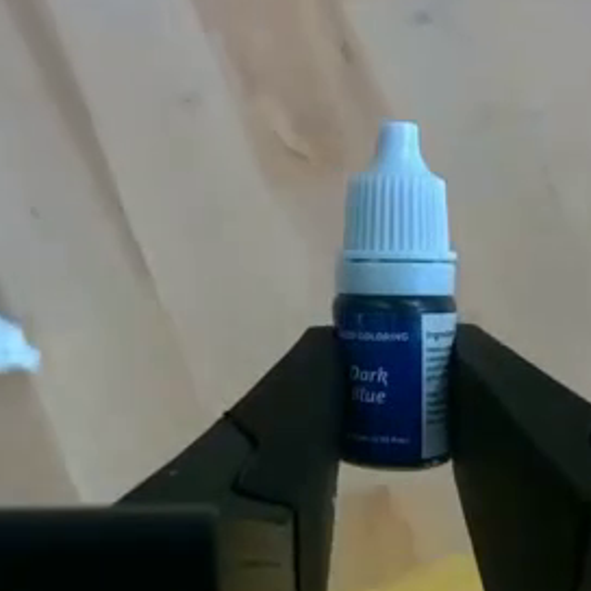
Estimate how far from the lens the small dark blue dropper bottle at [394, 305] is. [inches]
The camera is 3.7 inches from the small dark blue dropper bottle at [394, 305].
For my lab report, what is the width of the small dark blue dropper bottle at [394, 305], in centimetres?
Probably around 1.6 centimetres.
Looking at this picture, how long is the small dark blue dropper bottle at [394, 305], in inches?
1.9 inches or so.
